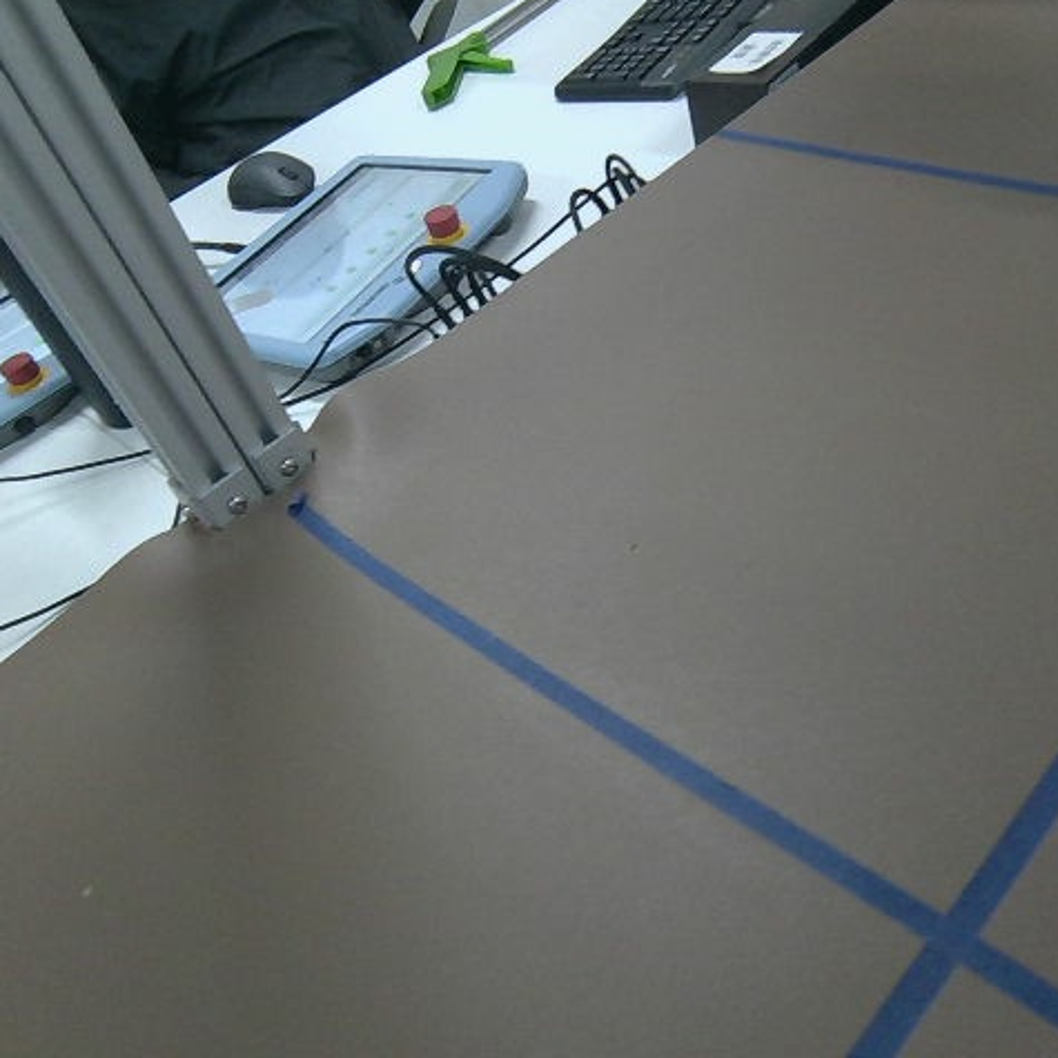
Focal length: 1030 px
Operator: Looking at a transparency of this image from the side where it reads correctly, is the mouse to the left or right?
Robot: Left.
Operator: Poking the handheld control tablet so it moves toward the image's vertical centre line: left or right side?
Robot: Left.
